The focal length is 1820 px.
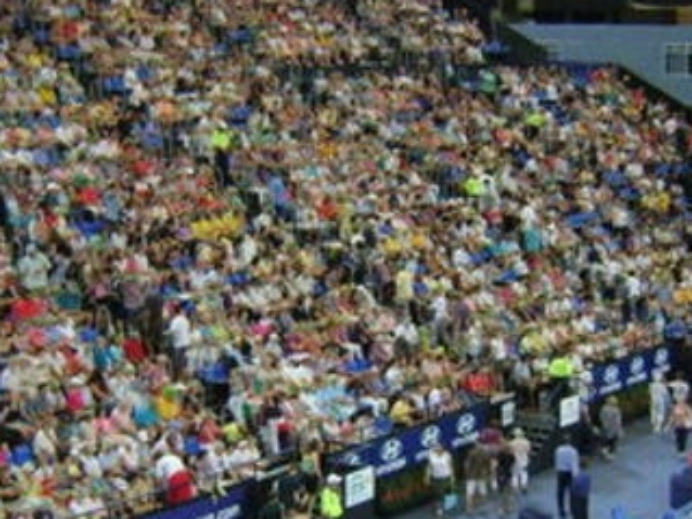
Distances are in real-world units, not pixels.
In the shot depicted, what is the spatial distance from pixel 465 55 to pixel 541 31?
885 centimetres

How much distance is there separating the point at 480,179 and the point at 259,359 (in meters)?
14.4

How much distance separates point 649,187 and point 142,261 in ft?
68.2

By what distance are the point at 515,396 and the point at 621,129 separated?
824 inches

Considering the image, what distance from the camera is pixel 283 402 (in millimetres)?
30028

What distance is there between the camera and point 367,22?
52.0 meters

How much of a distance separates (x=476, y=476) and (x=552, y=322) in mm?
8326

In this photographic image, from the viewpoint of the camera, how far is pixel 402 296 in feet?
121

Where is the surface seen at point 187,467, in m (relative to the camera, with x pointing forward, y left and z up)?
(27.40, 2.39, -3.14)

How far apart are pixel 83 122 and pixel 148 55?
527cm

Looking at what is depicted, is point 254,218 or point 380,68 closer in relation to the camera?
point 254,218

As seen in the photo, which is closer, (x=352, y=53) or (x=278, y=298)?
(x=278, y=298)

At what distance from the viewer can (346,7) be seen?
52140 millimetres

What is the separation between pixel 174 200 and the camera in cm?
3627

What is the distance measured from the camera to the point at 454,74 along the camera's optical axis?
170 feet

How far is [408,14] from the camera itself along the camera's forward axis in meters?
54.2

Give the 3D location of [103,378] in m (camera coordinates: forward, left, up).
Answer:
(29.18, 3.90, -1.92)

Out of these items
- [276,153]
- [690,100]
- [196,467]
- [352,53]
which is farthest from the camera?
[690,100]

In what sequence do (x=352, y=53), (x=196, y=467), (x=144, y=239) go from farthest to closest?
(x=352, y=53), (x=144, y=239), (x=196, y=467)

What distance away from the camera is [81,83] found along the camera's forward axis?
4067 centimetres

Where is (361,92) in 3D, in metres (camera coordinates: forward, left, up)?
(46.86, -0.39, 4.32)

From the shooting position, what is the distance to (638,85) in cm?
5779
